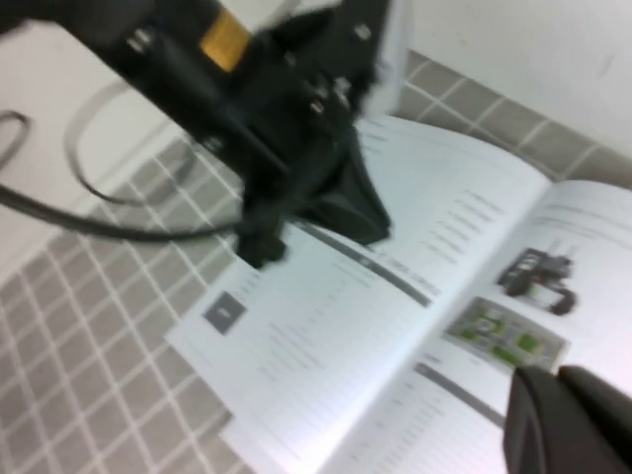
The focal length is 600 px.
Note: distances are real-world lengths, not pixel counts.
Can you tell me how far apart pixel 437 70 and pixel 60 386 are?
47.4 cm

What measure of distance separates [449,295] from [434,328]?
27mm

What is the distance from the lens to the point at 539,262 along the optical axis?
0.411 meters

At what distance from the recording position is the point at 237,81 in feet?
0.912

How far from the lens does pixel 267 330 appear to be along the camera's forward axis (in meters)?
0.490

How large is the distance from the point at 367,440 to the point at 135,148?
0.483 meters

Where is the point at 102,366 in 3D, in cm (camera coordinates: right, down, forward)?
(-20.1, 11.0, 57.0)

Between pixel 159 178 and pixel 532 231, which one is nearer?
pixel 532 231

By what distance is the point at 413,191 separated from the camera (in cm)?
49.2

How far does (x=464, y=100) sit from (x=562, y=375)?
479 mm

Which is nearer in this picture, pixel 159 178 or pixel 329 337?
pixel 329 337

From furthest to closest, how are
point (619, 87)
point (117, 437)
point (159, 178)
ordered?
point (159, 178)
point (117, 437)
point (619, 87)

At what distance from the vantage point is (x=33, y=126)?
0.679 meters

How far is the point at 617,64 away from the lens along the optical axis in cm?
39.1

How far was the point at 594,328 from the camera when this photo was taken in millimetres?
375

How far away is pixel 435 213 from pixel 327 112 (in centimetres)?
20.3

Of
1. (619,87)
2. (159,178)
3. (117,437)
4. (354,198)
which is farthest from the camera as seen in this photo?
(159,178)

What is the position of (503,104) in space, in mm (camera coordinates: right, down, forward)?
(167, -129, 534)

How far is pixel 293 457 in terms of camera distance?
1.401ft

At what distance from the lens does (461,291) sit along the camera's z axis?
1.449 feet

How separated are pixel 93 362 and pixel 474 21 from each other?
1.501 feet

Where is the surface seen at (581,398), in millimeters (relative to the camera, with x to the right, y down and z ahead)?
(44, 25, 101)
